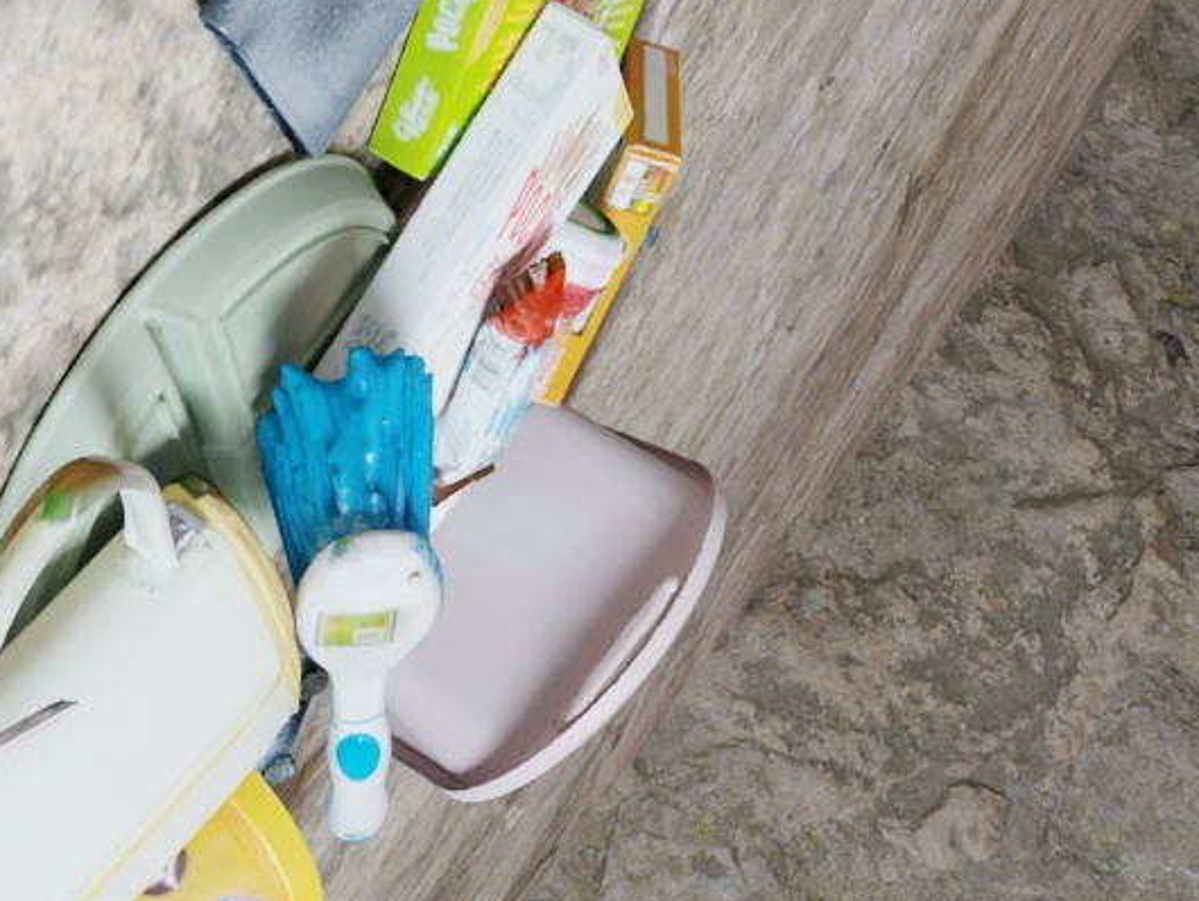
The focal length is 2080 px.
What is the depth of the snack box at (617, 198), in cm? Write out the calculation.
Opposite edges: (654, 42), (561, 404)
True span parallel to the image plane ~ 16.3 cm
Span in pixels = sqrt((654 - 561)**2 + (404 - 42)**2) = 374 px
Distance from the camera = focal length * true span / span in pixels = 2080 * 16.3 / 374 = 90.7 cm
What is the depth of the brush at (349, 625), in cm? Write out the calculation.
Opposite edges: (346, 355), (384, 822)
True span parallel to the image plane ~ 17.4 cm
Span in pixels = sqrt((384 - 346)**2 + (822 - 355)**2) = 469 px
Distance from the camera = focal length * true span / span in pixels = 2080 * 17.4 / 469 = 77.2 cm
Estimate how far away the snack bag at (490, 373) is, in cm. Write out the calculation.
Opposite edges: (554, 255), (434, 522)
True span parallel to the image plane ~ 11.0 cm
Span in pixels = sqrt((554 - 434)**2 + (522 - 255)**2) = 293 px
Distance from the camera = focal length * true span / span in pixels = 2080 * 11.0 / 293 = 78.1 cm
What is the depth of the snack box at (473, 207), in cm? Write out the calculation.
Opposite edges: (572, 9), (325, 377)
True span parallel to the image plane ~ 16.0 cm
Span in pixels = sqrt((572 - 325)**2 + (377 - 9)**2) = 443 px
Distance from the camera = focal length * true span / span in pixels = 2080 * 16.0 / 443 = 75.1 cm
